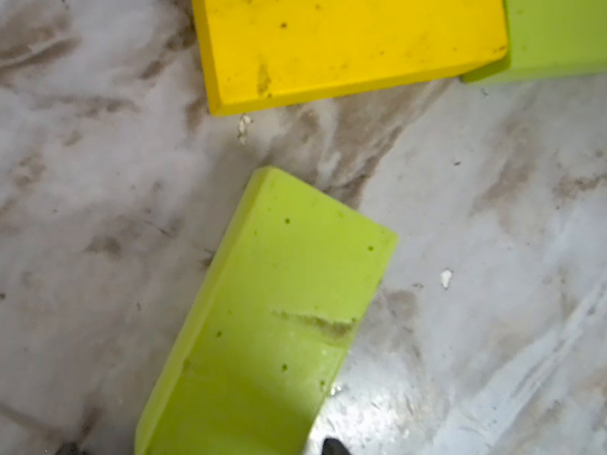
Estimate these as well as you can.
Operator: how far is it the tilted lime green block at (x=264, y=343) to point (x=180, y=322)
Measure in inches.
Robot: 0.8
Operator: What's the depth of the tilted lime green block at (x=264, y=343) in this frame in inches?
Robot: 3.5
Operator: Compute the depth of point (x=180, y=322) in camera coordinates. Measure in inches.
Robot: 3.8
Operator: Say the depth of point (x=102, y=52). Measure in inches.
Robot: 3.4
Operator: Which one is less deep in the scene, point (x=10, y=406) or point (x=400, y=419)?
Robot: point (x=10, y=406)
